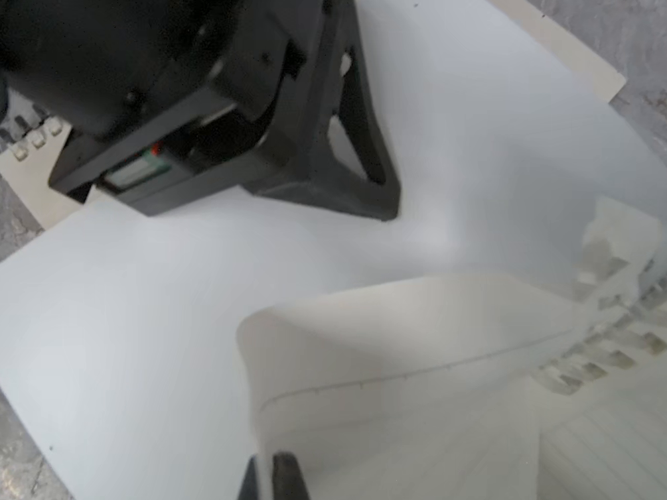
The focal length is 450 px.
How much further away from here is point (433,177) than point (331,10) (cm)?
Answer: 7.4cm.
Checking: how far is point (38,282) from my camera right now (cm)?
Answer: 17.7cm.
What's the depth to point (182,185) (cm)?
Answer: 12.2cm.
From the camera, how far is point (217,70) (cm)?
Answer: 8.5cm.
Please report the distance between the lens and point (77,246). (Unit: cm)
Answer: 18.2cm.
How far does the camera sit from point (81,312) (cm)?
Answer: 17.6cm.
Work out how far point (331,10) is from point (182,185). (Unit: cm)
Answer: 6.3cm.
